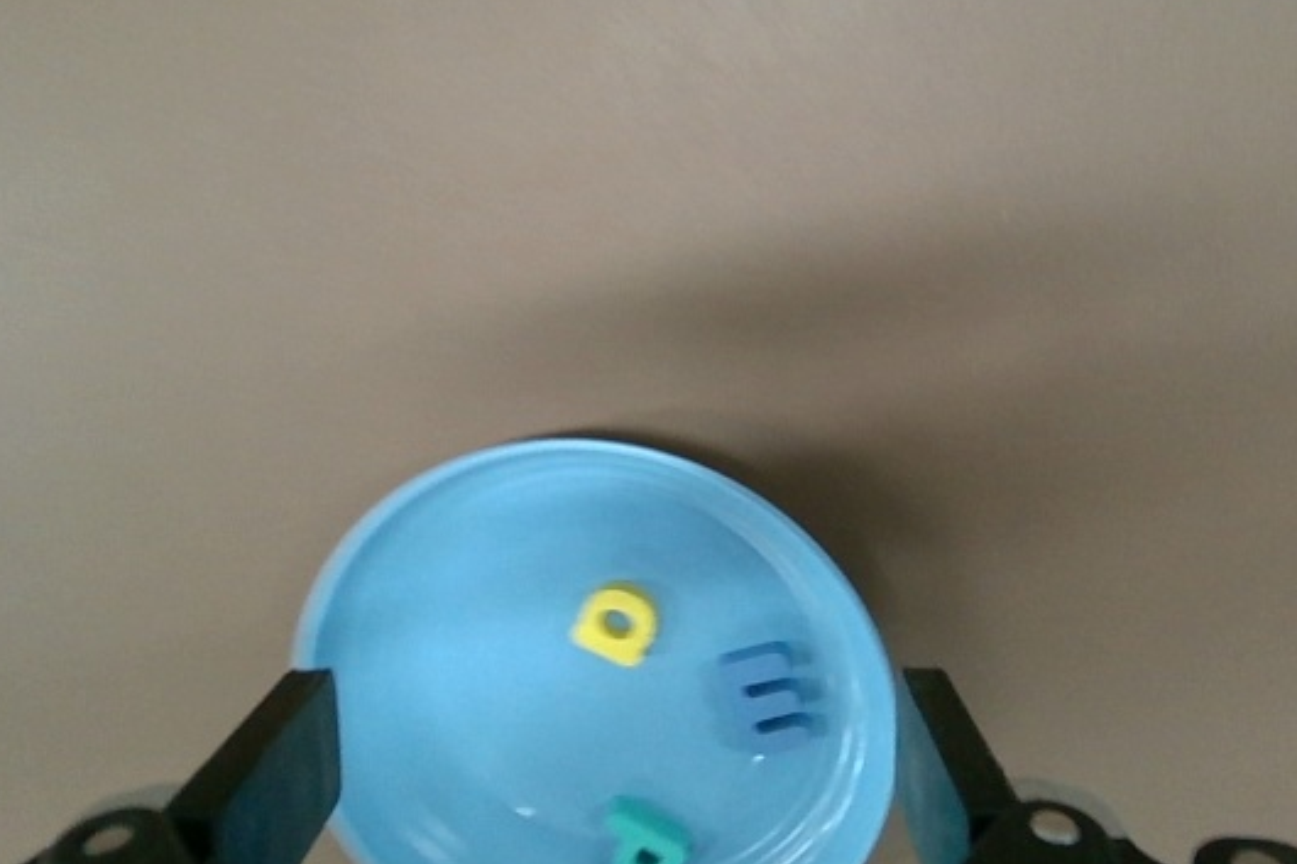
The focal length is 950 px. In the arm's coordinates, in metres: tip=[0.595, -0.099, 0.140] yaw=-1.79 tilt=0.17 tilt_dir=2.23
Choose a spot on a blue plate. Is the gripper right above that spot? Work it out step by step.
Blue plate: pixel (522, 767)
Going straight down, the gripper lands at: (698, 424)
Gap right in the image ~ -0.063 m
Gap up in the image ~ -0.125 m
Image right, in the arm's axes = (cos(yaw), sin(yaw)) = (cos(-1.79), sin(-1.79)) = (-0.217, -0.976)
Image up, in the arm's axes = (-sin(yaw), cos(yaw)) = (0.976, -0.217)
Move = gap right * image right + gap up * image up = -0.063 * (-0.217, -0.976) + (-0.125) * (0.976, -0.217) = (-0.108, 0.089) m
Goal = tip + move = (0.595, -0.099) + (-0.108, 0.089) = (0.487, -0.010) m
Distance to move = sqrt((-0.108)**2 + 0.089**2) = 0.140 m
Lined up (within 0.02 m)? 0.140 >= 0.02, so no
